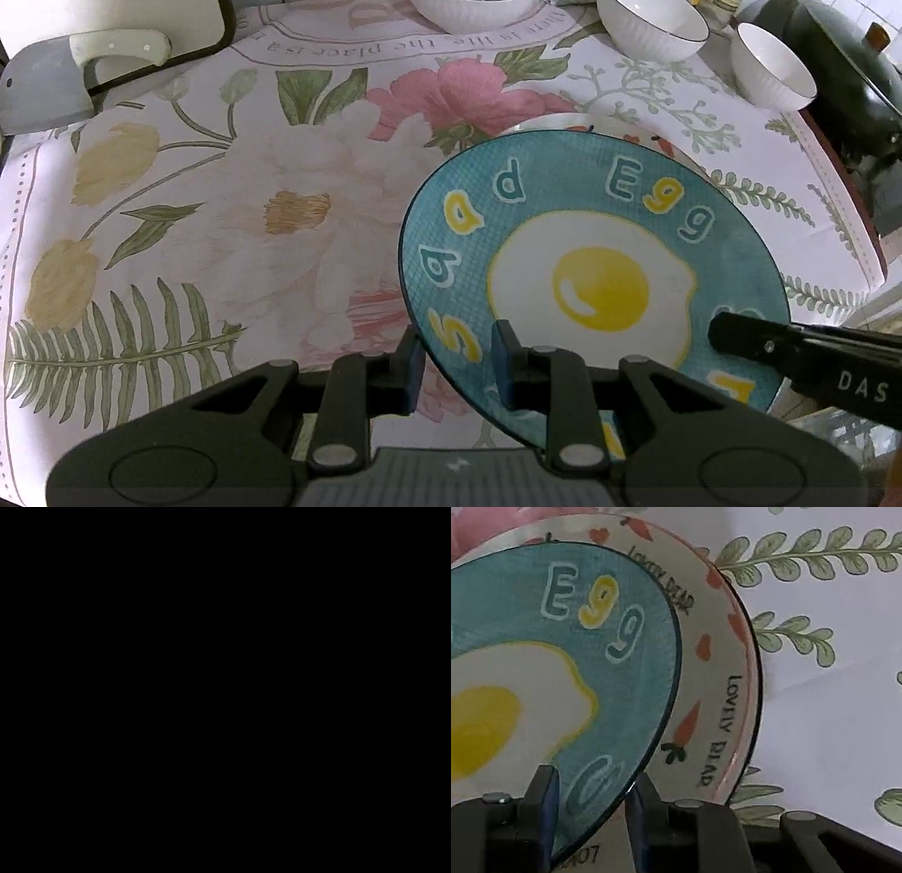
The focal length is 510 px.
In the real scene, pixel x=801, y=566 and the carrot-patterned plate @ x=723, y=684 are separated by 4 inches, point to point.
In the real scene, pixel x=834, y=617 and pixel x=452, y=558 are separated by 10 inches, point to point.
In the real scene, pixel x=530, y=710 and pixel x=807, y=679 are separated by 5 inches, point to point.
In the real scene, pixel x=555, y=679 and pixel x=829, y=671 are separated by 5 inches, point to point.
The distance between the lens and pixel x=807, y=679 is 9 inches.
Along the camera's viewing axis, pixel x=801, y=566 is 10 inches out.
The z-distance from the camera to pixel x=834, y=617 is 10 inches.
